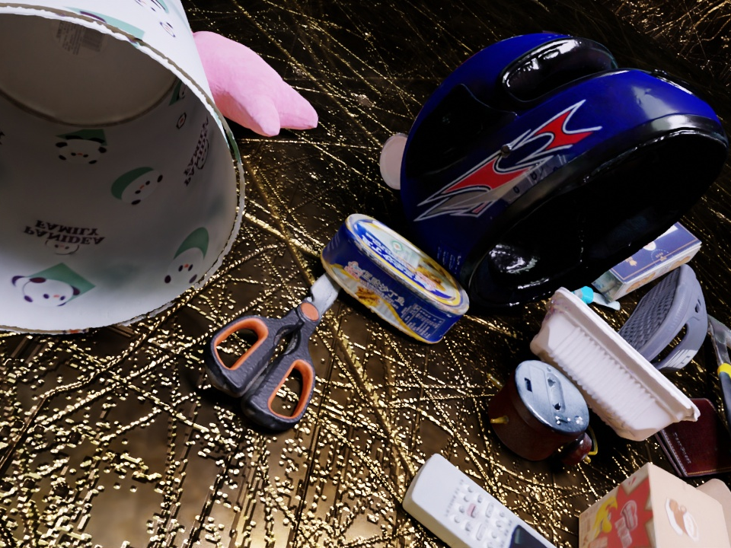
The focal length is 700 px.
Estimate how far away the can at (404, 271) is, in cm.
67.8
